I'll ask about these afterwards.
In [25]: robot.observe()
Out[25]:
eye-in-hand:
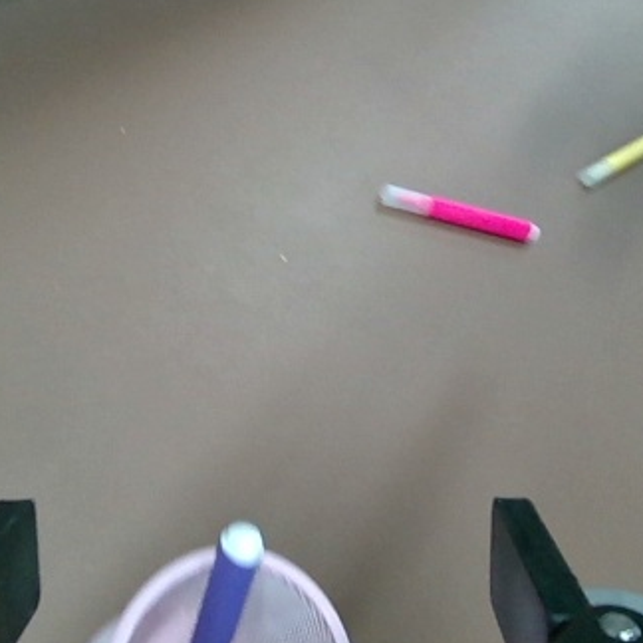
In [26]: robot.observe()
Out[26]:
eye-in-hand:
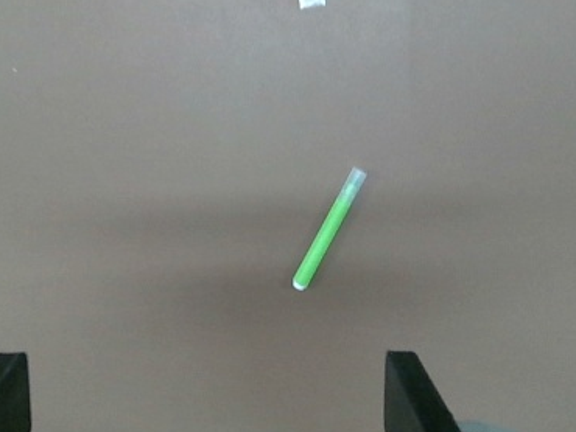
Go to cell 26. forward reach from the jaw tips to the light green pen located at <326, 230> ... 41 centimeters
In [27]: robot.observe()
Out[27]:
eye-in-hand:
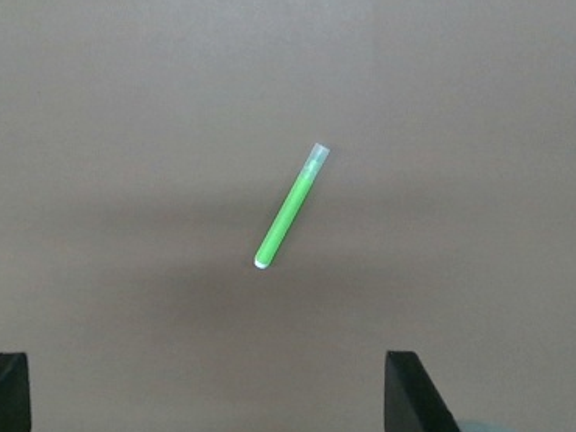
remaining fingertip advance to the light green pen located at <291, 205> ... 40 centimeters
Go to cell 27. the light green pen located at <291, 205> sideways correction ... right 5 centimeters
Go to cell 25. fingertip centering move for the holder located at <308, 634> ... right 1 centimeter and down 11 centimeters
